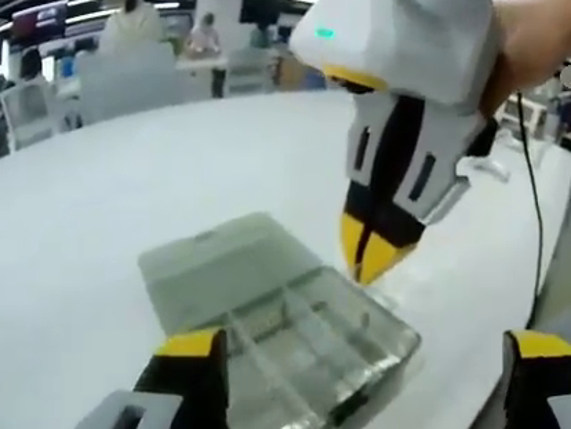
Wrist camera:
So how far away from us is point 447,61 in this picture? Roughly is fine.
I'd estimate 8 centimeters.
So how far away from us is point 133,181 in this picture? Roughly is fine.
I'd estimate 51 centimeters.
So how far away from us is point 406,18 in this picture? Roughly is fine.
I'd estimate 7 centimeters.
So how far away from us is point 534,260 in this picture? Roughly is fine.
I'd estimate 33 centimeters.
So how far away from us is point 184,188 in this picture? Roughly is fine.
I'd estimate 49 centimeters.
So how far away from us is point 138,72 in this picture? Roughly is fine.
I'd estimate 104 centimeters.
